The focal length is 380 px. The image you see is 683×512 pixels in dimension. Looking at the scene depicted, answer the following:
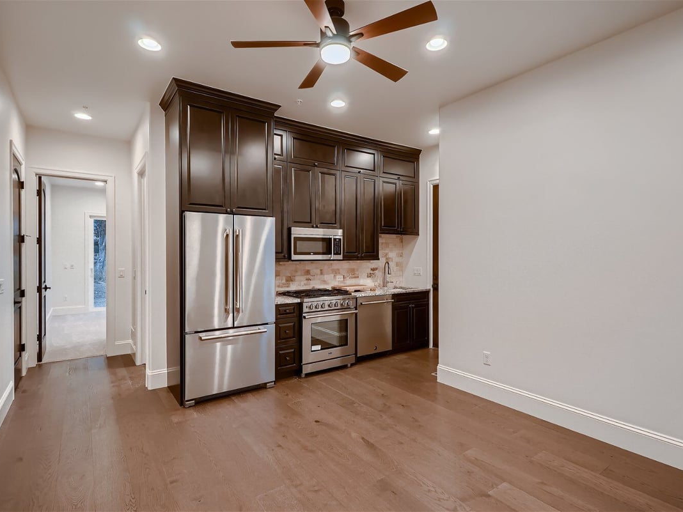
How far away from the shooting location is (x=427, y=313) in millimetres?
5396

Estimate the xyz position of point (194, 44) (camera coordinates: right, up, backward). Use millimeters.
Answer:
(-1073, 1549, -2756)

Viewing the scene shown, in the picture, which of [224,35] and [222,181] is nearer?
[224,35]

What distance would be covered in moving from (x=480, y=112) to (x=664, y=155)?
5.02 feet

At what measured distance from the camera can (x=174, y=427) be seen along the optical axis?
2.95 meters

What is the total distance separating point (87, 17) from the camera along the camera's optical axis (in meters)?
2.44

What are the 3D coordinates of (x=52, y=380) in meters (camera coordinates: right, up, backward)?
(-3.11, -1.34, -4.07)

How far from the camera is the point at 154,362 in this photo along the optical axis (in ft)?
12.4

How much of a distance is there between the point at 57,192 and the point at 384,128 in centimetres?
773

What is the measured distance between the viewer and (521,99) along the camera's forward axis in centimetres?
322

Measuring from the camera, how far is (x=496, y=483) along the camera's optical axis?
2.22 metres

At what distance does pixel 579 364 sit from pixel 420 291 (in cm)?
255

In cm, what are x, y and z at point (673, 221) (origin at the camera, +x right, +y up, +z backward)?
(213, 22, -240)

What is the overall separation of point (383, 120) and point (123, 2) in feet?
8.94

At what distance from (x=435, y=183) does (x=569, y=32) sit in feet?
9.62

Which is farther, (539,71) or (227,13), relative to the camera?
(539,71)

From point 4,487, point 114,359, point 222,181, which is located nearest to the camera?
point 4,487

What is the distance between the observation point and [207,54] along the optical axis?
2.90m

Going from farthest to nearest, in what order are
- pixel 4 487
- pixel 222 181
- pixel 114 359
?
pixel 114 359 > pixel 222 181 > pixel 4 487

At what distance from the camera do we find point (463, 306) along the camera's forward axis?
3.72 metres

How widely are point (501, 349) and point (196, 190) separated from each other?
3.11 m

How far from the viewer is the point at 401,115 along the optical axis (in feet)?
13.7

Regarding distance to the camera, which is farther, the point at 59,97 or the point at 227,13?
the point at 59,97
